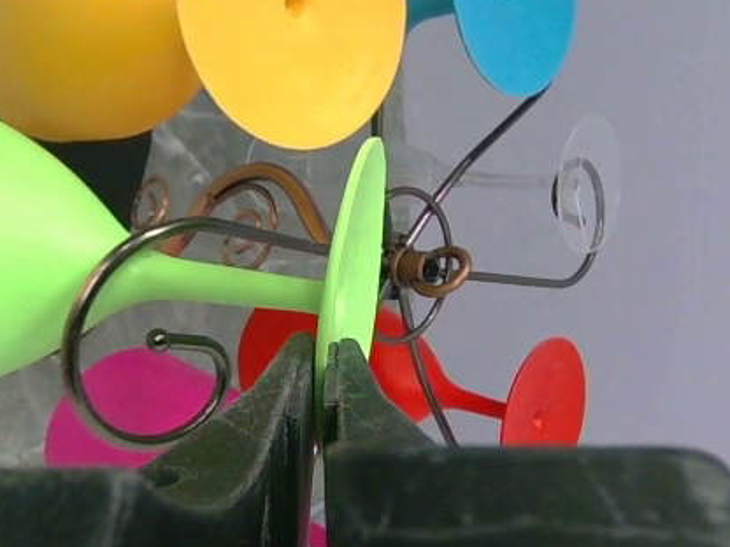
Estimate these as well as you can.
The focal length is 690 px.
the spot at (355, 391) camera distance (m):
0.108
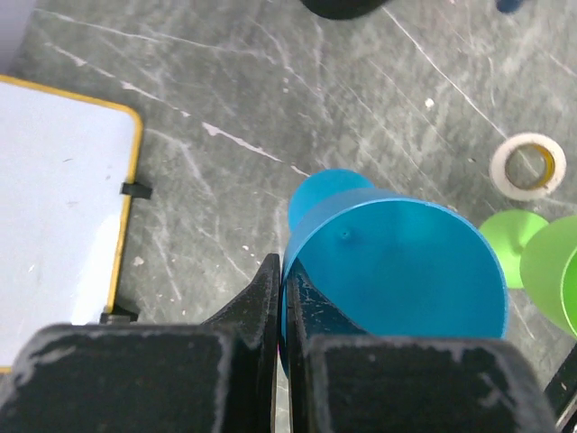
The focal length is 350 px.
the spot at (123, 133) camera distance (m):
0.379
